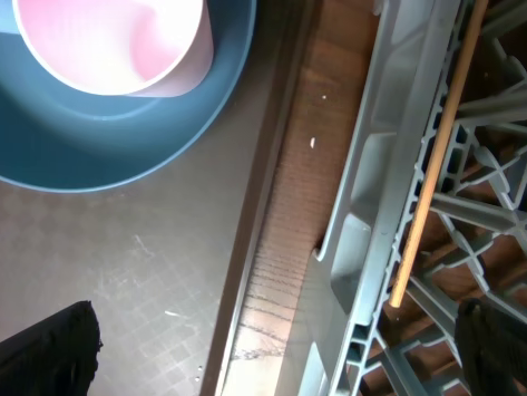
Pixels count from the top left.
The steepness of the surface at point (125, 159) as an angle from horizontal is 62°.
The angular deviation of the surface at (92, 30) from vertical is 7°.
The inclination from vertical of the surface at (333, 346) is 3°.
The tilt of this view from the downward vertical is 7°.
